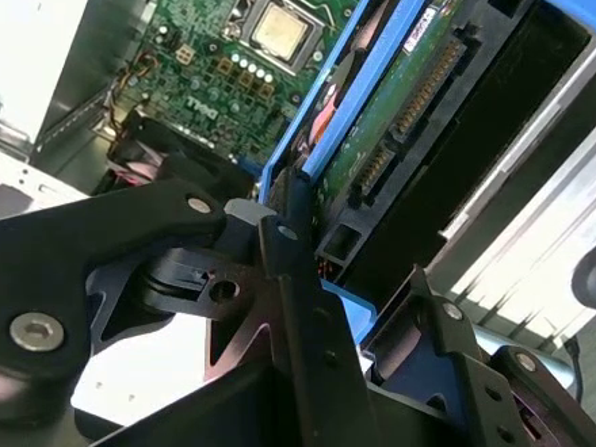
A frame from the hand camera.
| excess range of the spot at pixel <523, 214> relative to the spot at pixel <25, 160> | 202 millimeters |
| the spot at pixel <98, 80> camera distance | 394 millimeters |
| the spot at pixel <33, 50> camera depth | 286 millimeters |
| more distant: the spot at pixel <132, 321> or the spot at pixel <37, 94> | The spot at pixel <37, 94> |
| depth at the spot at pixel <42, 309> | 71 millimeters |
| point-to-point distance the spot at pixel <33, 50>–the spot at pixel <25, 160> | 60 millimeters |
